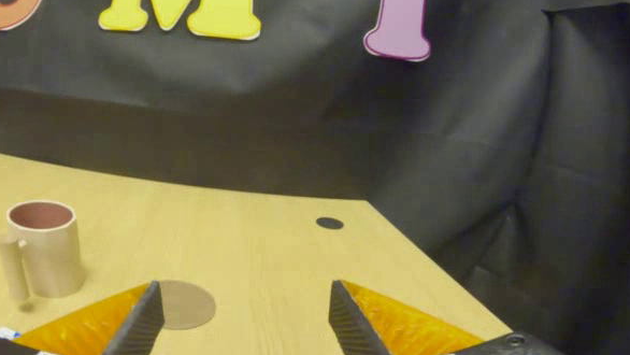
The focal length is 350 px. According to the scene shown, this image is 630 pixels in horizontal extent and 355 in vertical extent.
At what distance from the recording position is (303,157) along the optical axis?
740 millimetres

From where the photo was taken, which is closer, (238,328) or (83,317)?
(83,317)

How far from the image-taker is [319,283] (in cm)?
45.8

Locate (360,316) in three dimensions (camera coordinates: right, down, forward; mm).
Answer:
(20, 61, 124)

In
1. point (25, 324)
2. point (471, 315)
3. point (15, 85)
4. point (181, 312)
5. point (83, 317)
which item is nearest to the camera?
point (83, 317)

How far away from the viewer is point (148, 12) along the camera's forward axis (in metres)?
0.584

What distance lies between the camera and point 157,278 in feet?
1.269

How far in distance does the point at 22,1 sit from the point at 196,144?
2.045 ft

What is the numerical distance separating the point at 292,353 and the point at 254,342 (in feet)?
0.138

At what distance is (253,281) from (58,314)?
24.9 centimetres

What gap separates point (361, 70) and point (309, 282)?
0.477 metres

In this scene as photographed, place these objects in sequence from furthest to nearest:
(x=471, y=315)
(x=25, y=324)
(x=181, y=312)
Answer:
(x=471, y=315) > (x=181, y=312) > (x=25, y=324)

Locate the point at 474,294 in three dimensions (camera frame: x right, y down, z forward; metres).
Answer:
(0.491, 0.406, 0.908)

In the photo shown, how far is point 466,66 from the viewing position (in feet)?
2.305

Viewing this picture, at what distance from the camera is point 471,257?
87.9 cm

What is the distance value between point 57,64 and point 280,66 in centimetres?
50.2

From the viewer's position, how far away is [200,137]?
68.4cm

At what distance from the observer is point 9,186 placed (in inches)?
18.81

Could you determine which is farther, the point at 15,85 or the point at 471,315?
the point at 15,85

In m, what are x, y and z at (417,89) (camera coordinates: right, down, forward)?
(0.230, -0.207, 0.711)

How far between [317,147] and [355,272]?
0.337 m

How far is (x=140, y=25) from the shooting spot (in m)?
0.587
